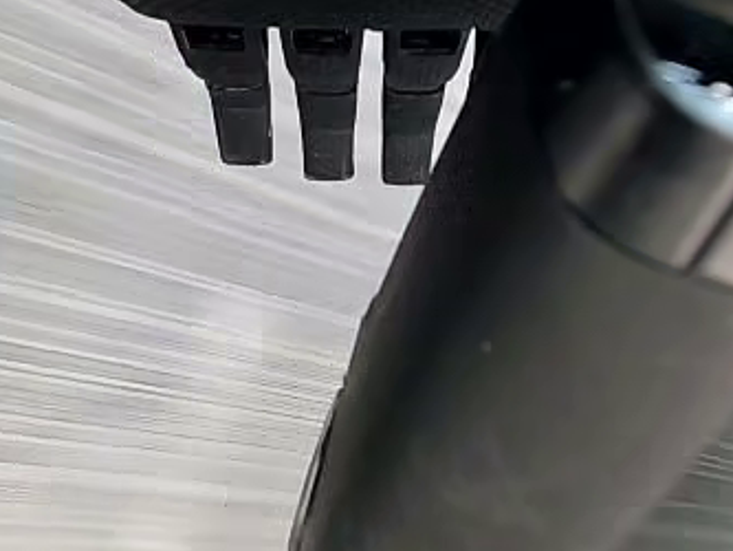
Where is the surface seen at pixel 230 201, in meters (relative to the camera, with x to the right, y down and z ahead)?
(-0.158, -0.087, 0.758)

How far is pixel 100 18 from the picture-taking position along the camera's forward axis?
0.65 metres

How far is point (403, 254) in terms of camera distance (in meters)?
0.07

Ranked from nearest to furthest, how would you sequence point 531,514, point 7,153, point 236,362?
point 531,514
point 7,153
point 236,362

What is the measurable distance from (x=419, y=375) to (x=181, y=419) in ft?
2.40

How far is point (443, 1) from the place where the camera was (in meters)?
0.07

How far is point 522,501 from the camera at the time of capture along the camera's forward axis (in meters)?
0.07

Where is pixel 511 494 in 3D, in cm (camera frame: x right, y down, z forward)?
(1.4, 2.1, 6.6)

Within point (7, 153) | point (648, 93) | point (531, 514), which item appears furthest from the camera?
point (7, 153)

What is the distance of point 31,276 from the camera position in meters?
0.64

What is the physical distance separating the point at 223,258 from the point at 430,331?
0.72 meters

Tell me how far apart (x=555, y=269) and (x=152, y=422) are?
0.74 m

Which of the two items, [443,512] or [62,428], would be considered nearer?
[443,512]

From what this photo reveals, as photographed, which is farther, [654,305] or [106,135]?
[106,135]

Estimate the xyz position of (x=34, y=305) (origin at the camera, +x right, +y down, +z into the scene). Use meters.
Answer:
(-0.325, 0.028, 0.647)

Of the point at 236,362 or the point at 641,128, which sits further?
the point at 236,362

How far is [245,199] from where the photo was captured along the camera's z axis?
0.77 m

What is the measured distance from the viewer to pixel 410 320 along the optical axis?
64 mm

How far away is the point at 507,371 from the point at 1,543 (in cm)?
73.7

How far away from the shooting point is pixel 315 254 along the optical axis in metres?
0.83

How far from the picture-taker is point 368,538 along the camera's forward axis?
0.08 metres

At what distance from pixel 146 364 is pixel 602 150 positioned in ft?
2.38
